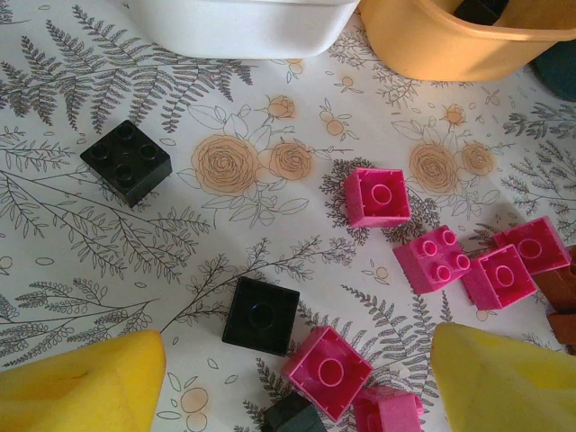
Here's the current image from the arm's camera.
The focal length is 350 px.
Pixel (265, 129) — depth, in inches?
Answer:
approximately 8.9 inches
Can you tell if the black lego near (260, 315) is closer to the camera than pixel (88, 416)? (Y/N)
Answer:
N
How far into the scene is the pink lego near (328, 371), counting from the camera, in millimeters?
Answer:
approximately 173 millimeters
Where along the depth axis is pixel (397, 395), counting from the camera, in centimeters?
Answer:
approximately 16.6 centimeters
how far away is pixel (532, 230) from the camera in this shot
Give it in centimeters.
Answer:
approximately 22.1 centimeters
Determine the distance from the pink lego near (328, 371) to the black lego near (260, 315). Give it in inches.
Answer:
approximately 1.7 inches
